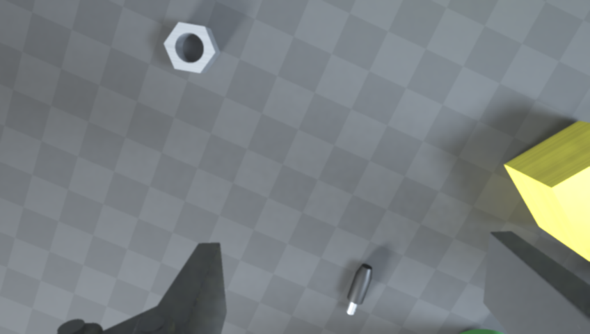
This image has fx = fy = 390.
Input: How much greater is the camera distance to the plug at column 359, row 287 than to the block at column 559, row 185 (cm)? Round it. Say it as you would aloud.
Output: six centimetres
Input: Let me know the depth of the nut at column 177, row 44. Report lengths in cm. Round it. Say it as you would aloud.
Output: twenty-three centimetres
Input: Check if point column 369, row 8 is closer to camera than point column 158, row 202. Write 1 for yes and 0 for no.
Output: 1
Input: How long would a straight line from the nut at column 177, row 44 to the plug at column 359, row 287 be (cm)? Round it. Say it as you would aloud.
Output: nineteen centimetres
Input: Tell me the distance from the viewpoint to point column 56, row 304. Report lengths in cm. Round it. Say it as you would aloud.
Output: twenty-eight centimetres
